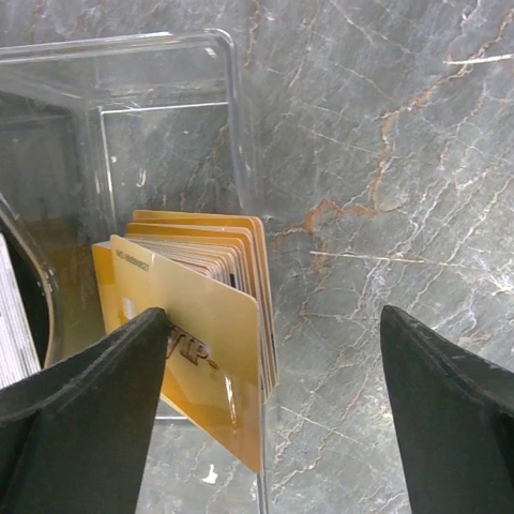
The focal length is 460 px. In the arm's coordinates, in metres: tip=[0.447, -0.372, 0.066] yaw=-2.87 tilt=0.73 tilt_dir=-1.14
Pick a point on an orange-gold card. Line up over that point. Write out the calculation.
Orange-gold card: pixel (210, 386)
Going straight down, the gripper lands at: (273, 316)
Error right in the picture ≈ -0.017 m
Error up in the picture ≈ -0.018 m
Picture right, in the arm's axes = (cos(yaw), sin(yaw)) = (cos(-2.87), sin(-2.87)) = (-0.963, -0.268)
Picture up, in the arm's axes = (-sin(yaw), cos(yaw)) = (0.268, -0.963)
Move = error right · picture right + error up · picture up = -0.017 · (-0.963, -0.268) + (-0.018) · (0.268, -0.963) = (0.012, 0.022) m
Goal = tip + move = (0.447, -0.372) + (0.012, 0.022) = (0.459, -0.350) m
Length of the move = √(0.012² + 0.022²) = 0.025 m
Lined up before the move (within 0.02 m)? 0.025 ≥ 0.02, so no
